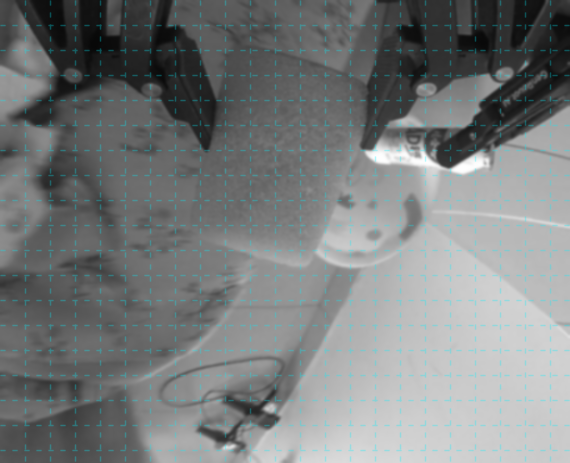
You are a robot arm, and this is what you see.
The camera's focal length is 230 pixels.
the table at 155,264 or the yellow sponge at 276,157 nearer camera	The yellow sponge.
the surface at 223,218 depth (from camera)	11.4 cm.
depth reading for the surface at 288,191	11.0 cm.
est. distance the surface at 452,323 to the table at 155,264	51.4 cm.
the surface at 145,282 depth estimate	21.2 cm.
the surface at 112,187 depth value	17.2 cm.
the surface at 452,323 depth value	44.3 cm.
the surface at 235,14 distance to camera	14.5 cm.
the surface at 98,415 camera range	14.6 cm.
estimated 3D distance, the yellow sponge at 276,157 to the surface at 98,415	23.6 cm.
